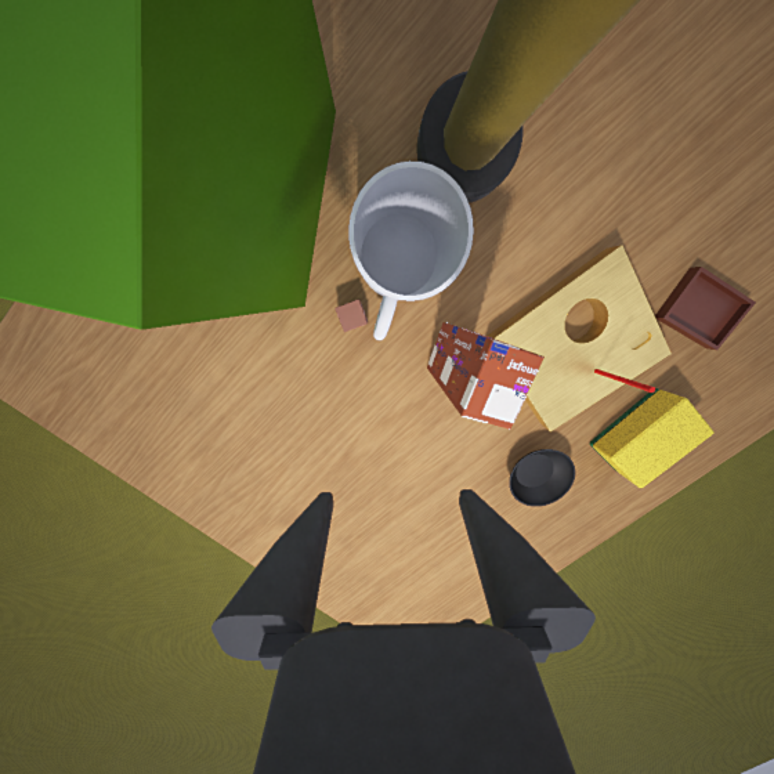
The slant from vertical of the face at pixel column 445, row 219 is 0°.
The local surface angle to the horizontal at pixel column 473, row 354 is 90°.
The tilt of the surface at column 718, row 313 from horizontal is 0°.
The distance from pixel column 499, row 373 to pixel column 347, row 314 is 0.158 metres.
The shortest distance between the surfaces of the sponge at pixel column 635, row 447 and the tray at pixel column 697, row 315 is 0.063 metres.
